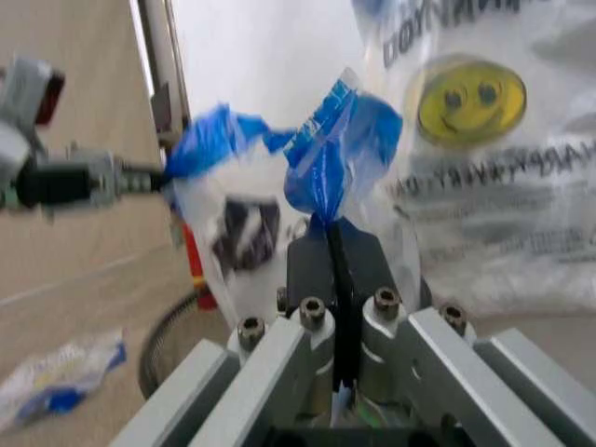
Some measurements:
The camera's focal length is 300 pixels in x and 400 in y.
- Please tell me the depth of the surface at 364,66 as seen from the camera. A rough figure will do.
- Approx. 44 centimetres
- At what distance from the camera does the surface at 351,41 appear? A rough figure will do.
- Approx. 48 centimetres
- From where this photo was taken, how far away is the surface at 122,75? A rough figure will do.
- Approx. 195 centimetres
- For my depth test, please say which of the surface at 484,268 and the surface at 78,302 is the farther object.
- The surface at 78,302
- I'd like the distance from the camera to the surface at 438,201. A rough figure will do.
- Approx. 33 centimetres
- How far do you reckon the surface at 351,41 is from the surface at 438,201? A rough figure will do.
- Approx. 26 centimetres
